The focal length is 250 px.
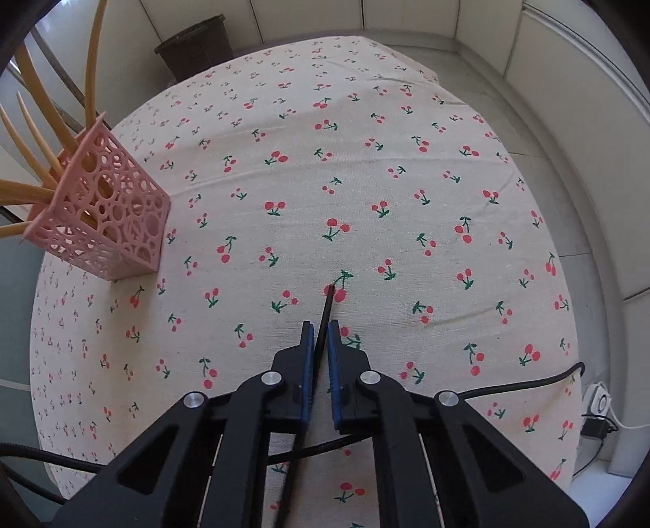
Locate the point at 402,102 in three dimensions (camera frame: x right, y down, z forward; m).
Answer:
(0.074, -0.150, 0.182)

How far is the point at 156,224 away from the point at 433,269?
19.5cm

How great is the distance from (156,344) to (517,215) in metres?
0.268

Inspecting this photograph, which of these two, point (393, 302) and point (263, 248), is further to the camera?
point (263, 248)

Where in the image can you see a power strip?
(597, 404)

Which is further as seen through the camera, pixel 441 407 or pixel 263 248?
pixel 263 248

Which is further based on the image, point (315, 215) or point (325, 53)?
point (325, 53)

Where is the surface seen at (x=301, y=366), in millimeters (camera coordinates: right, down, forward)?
(-7, 36, 89)

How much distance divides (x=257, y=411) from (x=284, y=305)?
0.255 feet

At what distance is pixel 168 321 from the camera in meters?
0.143

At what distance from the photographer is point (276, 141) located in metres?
0.178

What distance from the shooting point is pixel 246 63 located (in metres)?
0.246

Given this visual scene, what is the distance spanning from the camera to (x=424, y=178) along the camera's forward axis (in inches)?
6.02

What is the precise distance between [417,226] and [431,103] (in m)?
0.145

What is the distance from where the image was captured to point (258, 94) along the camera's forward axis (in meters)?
0.205

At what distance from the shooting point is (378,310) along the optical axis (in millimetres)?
129

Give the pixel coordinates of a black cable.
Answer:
(520,384)

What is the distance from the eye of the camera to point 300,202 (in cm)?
15.8

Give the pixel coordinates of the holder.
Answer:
[107, 219]

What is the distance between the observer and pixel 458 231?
137 mm
